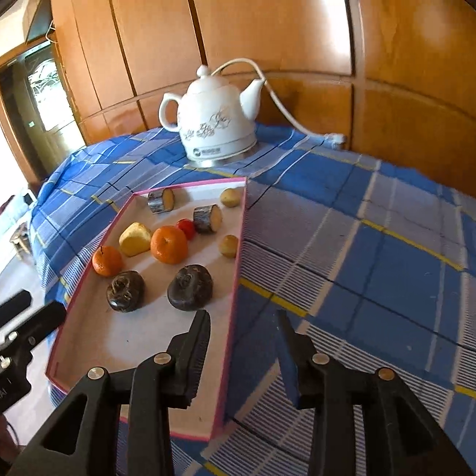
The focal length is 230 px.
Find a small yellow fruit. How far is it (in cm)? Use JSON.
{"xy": [228, 245], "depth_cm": 23.3}
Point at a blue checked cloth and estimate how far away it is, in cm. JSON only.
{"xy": [395, 270], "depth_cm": 20.9}
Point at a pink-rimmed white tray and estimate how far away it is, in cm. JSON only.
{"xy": [96, 336], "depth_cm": 19.8}
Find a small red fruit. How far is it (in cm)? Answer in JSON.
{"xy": [185, 225], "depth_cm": 25.9}
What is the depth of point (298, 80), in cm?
36.2
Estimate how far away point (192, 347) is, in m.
0.086
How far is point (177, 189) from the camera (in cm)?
32.0
